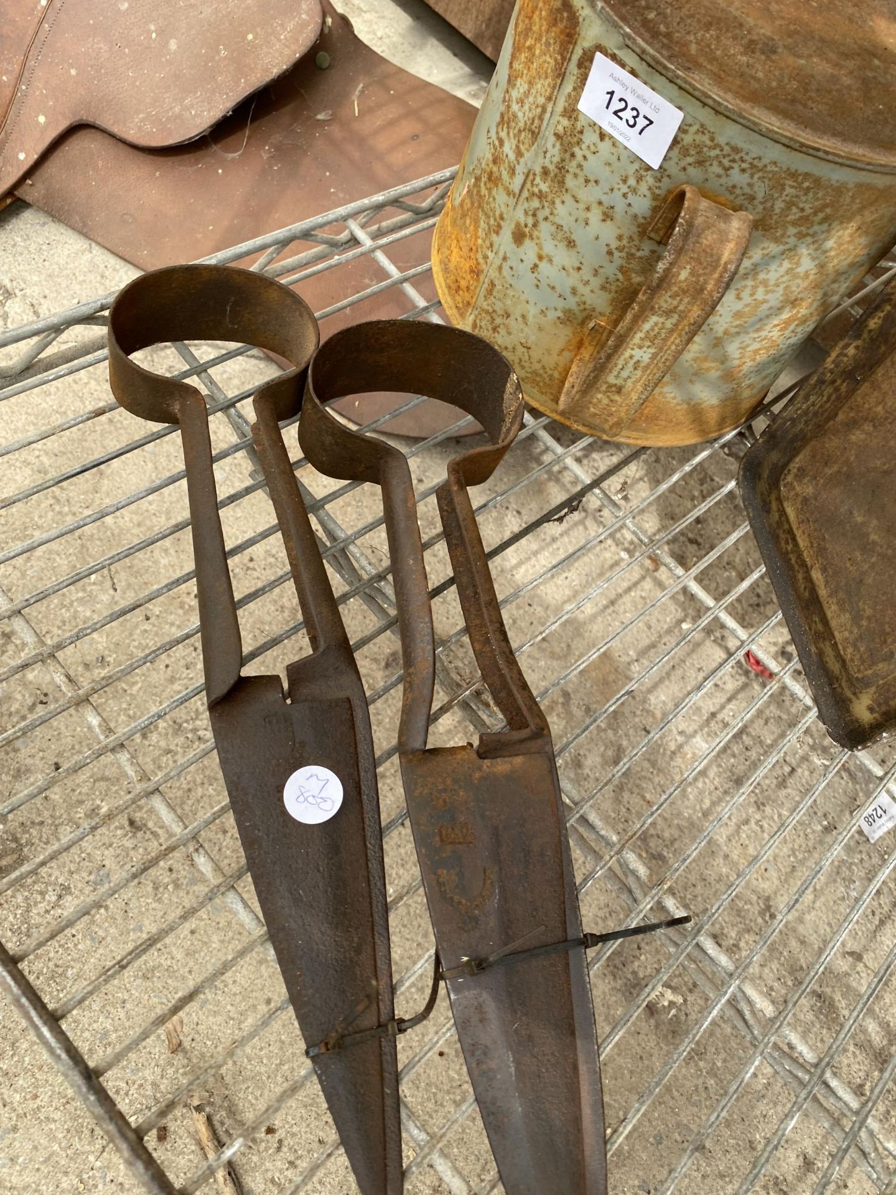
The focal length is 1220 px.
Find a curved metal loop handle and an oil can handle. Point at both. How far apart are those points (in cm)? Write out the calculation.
Curved metal loop handle: pixel (188, 409), depth: about 49.0 cm
Oil can handle: pixel (658, 312), depth: about 44.9 cm
Difference in the image plane: about 18.5 cm
Depth difference = 49.0 - 44.9 = 4.1 cm
Distance = sqrt(difference in the image plane^2 + depth difference^2) = sqrt(18.5^2 + 4.1^2) = 18.9 cm
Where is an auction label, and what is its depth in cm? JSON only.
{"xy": [630, 110], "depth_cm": 42.6}
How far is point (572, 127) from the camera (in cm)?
45.0
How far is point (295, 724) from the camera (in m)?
0.442
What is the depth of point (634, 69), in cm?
41.8
